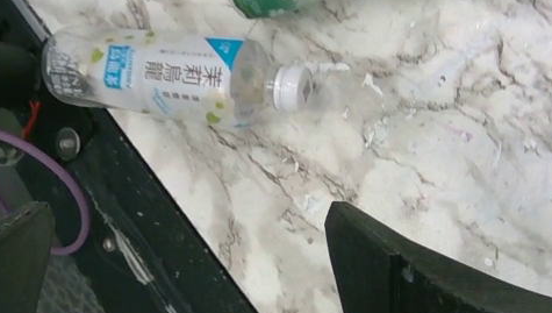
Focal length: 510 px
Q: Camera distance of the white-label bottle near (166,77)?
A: Roughly 333 millimetres.
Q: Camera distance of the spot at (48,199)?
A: Roughly 465 millimetres.
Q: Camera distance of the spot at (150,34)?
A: Roughly 355 millimetres.
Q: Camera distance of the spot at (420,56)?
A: Roughly 333 millimetres.
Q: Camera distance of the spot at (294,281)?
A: Roughly 374 millimetres.
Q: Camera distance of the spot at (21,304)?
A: Roughly 117 millimetres.
